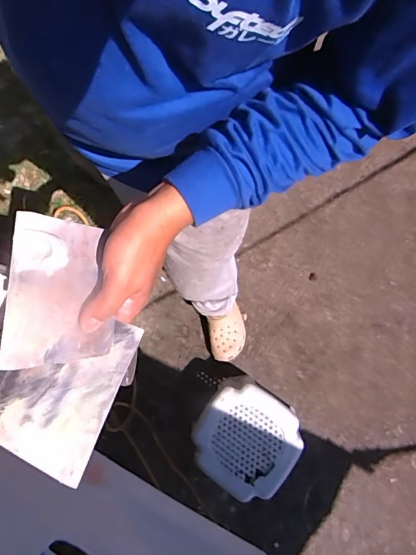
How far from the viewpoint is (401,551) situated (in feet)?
3.99

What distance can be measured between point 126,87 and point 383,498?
1334 millimetres

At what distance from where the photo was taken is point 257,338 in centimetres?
134.3

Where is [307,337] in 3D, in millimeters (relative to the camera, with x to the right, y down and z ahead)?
(319, 191, 1325)

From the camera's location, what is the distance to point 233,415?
3.759ft

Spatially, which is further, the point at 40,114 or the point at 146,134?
the point at 40,114

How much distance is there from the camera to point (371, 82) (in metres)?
0.31

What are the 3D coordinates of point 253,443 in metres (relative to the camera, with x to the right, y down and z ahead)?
(0.124, 0.450, 1.127)

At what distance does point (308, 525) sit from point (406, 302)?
0.74 m

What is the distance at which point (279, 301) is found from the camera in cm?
136.5

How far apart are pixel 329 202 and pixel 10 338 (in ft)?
4.19

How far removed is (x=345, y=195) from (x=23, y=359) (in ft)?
4.30

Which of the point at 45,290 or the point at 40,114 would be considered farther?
the point at 40,114

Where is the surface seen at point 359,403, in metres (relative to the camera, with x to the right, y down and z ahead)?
(0.471, 0.389, 1.289)

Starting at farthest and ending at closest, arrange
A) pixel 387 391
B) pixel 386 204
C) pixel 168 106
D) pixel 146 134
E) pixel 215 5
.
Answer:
1. pixel 386 204
2. pixel 387 391
3. pixel 146 134
4. pixel 168 106
5. pixel 215 5

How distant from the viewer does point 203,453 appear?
113.0 cm

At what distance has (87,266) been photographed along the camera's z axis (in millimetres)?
379

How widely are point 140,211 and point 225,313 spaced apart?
3.000ft

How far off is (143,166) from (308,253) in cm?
95.9

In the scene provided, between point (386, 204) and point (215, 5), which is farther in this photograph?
point (386, 204)

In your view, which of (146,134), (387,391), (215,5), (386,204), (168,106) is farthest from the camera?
(386,204)

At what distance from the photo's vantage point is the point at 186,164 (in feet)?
1.23

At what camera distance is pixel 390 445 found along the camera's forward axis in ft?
4.15
